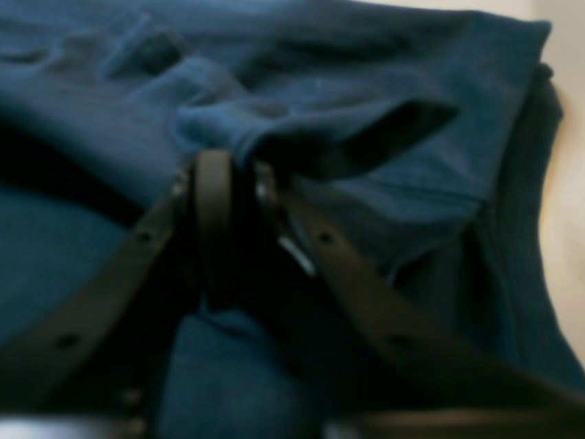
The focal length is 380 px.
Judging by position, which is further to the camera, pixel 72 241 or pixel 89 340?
pixel 72 241

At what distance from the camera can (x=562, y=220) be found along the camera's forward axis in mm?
188

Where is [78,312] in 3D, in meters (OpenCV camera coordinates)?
(-0.035, 0.015, 0.058)

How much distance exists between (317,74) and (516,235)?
10.9cm

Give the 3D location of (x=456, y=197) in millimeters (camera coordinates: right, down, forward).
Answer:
(65, -9, 162)

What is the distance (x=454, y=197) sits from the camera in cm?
16.2

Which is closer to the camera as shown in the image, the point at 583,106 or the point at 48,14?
the point at 48,14

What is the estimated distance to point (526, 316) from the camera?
6.27 inches

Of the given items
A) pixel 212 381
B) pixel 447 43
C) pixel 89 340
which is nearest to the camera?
pixel 89 340

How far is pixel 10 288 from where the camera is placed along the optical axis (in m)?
0.137

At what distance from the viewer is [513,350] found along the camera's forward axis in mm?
153

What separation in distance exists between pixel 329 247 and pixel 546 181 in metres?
0.156

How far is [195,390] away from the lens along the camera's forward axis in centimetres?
13.4

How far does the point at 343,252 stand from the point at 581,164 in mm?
177

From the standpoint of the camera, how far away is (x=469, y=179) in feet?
0.544

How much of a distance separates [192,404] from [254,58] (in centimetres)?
14.6

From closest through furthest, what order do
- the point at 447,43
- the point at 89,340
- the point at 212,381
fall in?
the point at 89,340
the point at 212,381
the point at 447,43

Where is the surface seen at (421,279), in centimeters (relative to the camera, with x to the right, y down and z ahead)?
(4.9, 2.3, 15.7)

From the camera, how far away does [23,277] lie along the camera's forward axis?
0.140 metres

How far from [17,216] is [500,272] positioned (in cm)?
20.1

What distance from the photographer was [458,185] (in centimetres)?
16.4

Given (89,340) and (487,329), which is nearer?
(89,340)

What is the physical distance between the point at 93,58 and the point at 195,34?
0.049 metres
